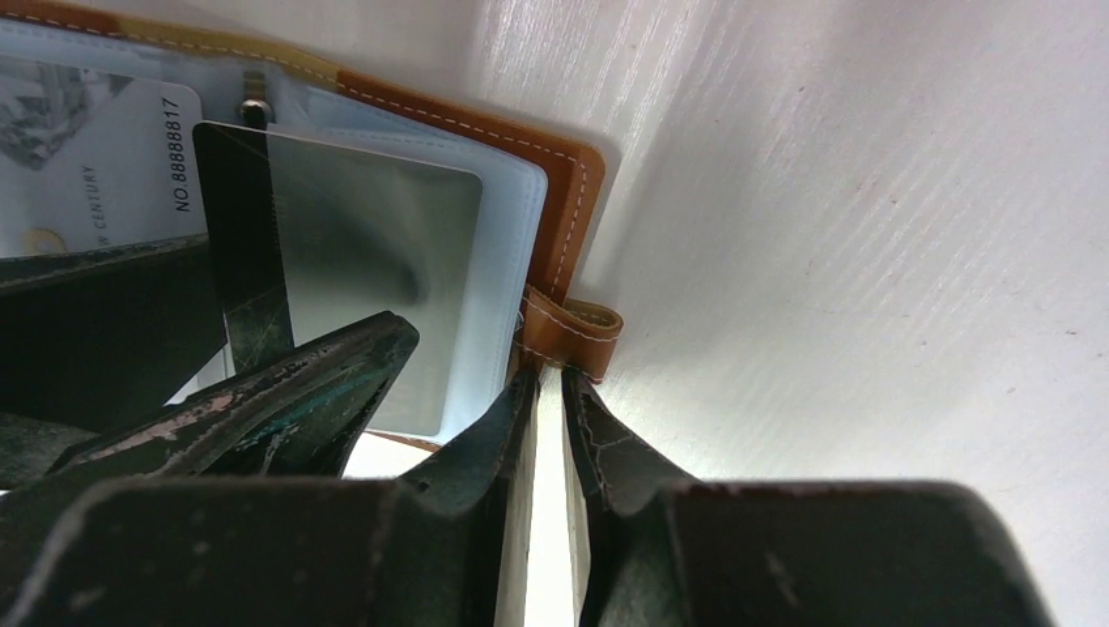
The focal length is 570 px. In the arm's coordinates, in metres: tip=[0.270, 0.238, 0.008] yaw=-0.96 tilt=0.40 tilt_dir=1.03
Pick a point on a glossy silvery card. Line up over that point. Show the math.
Glossy silvery card: pixel (98, 160)
Going straight down, the gripper lands at: (545, 379)
Offset right in the picture: about -0.087 m
Offset up in the picture: about 0.060 m
Picture right, in the arm's axes = (cos(yaw), sin(yaw)) = (cos(-0.96), sin(-0.96)) = (0.574, -0.819)
Picture up, in the arm's axes = (-sin(yaw), cos(yaw)) = (0.819, 0.574)
Move = offset right * picture right + offset up * picture up = -0.087 * (0.574, -0.819) + 0.060 * (0.819, 0.574) = (-0.001, 0.106) m
New position = tip + move = (0.270, 0.238) + (-0.001, 0.106) = (0.269, 0.344) m
Length of the move = sqrt((-0.001)^2 + 0.106^2) = 0.106 m
Lined up to begin with (within 0.02 m)? 0.106 >= 0.02, so no
